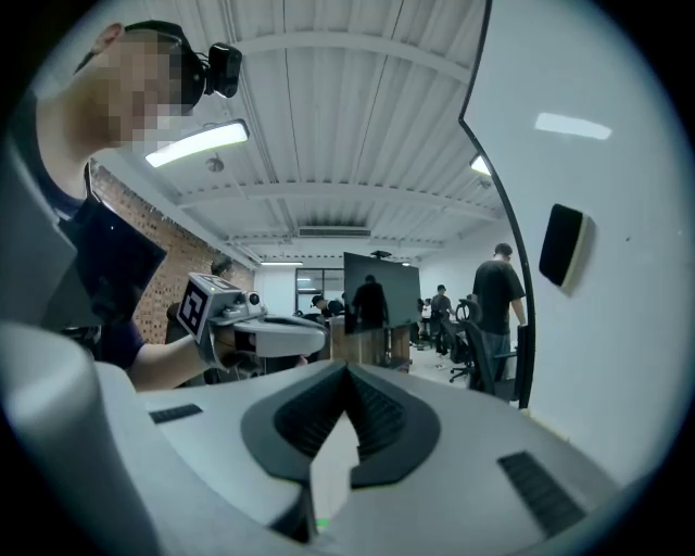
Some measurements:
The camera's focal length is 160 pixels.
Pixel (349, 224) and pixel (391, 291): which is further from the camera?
pixel (349, 224)
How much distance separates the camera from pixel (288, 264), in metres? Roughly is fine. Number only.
4.2
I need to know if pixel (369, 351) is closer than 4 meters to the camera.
yes
